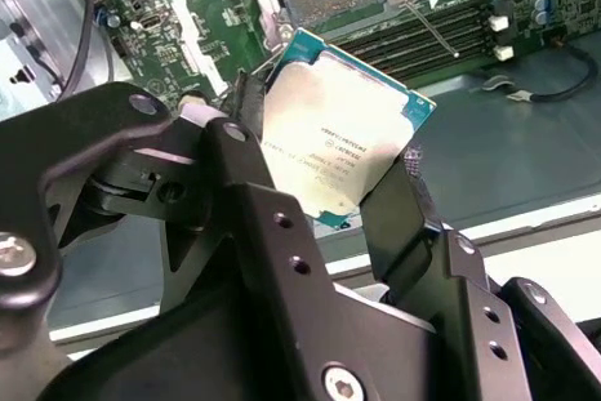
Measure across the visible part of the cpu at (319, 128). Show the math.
Physical span ~ 4.2 cm
Opposite edges: (264, 97), (387, 167)
Span in pixels = sqrt((387 - 264)**2 + (167 - 97)**2) = 142 px
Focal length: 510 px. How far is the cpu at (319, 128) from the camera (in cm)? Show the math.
Depth = focal length * physical span / span in pixels = 510 * 4.2 / 142 = 15.1 cm
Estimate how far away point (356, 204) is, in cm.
15.8
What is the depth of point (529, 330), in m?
0.11
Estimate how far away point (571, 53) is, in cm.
29.9
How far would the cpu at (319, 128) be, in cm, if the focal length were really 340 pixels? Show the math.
Depth = focal length * physical span / span in pixels = 340 * 4.2 / 142 = 10.1 cm
